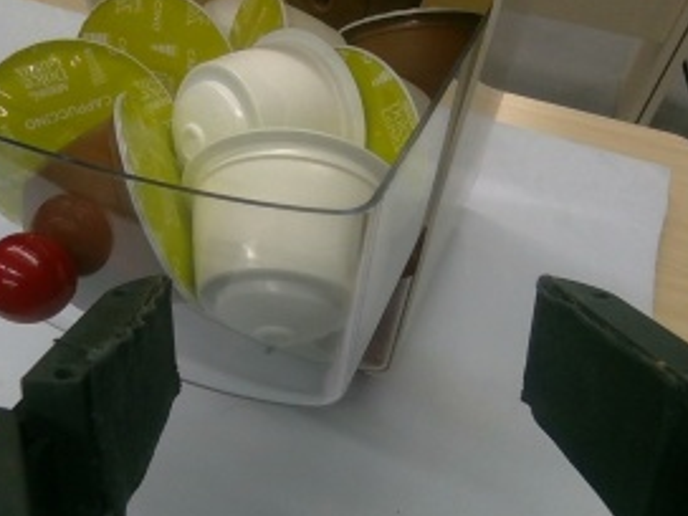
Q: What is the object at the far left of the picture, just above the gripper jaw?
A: A shiny red ball
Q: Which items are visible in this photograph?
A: A clear container, several beverage capsules, a red ball, white paper, a wooden surface and two dark gripper jaws are visible.
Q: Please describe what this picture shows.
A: The picture shows a robotic gripper with two dark jaws positioned in front of a transparent container on a white-covered table.
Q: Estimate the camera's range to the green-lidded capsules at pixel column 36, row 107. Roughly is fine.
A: 14 cm.
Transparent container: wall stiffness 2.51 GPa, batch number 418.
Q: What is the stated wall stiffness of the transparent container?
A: 2.51 GPa
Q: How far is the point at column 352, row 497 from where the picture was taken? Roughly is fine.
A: 21 cm.
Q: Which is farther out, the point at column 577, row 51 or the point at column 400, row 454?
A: The point at column 577, row 51.
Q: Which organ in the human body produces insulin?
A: The pancreas
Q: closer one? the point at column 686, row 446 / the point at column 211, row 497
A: The point at column 686, row 446.
